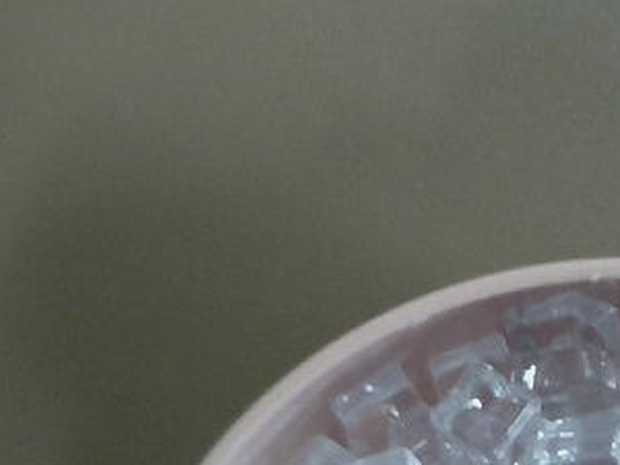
In this image, the depth of the spot at (308,46) is roughly 0.267 m.
The spot at (286,36) is at a depth of 0.267 m.
The range from the camera to the spot at (548,36) is 0.258 m.
In camera coordinates, the spot at (60,25) has a depth of 0.275 m.
The vector from the spot at (548,36) to the spot at (226,302) has a length of 0.118 m.
The estimated depth of the spot at (288,52) from the camera is 0.268 m.
